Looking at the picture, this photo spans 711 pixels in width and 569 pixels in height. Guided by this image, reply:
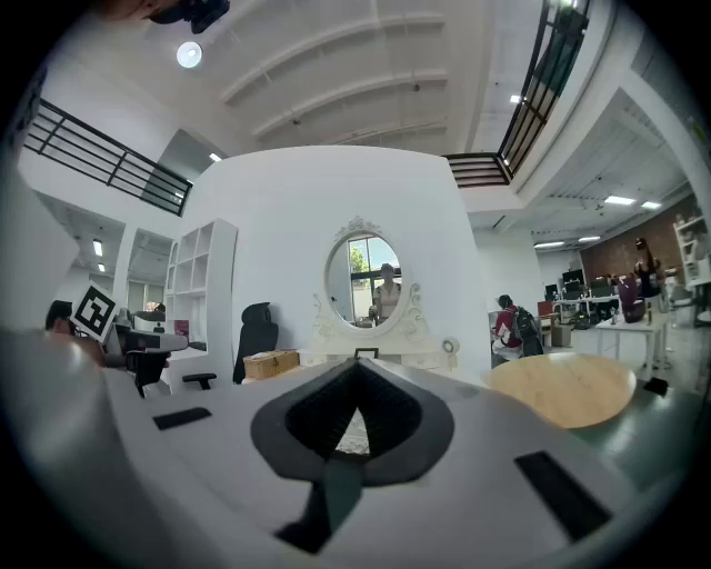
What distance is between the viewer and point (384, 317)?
940 millimetres

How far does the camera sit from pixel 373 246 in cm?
102.4

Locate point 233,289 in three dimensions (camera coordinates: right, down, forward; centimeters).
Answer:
(-110.9, 8.5, 131.5)

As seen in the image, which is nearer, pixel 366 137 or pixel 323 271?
pixel 323 271

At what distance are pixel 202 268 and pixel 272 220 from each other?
990mm

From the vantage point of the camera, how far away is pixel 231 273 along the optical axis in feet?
4.40

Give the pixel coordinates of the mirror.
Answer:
[363,282]

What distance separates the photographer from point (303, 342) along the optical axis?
3.410ft

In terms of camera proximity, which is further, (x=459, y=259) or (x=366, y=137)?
(x=366, y=137)

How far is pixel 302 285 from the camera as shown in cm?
109.0

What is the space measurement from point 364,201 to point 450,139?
4.86m

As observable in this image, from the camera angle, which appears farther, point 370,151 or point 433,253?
point 370,151

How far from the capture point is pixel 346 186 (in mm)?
1117

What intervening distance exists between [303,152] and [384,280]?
4.730ft

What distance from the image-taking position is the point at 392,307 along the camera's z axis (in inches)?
36.86

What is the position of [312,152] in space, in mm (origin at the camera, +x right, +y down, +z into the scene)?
(-410, -1173, 1306)

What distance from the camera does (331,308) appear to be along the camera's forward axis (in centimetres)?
98.9

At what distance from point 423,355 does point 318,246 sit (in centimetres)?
89.2
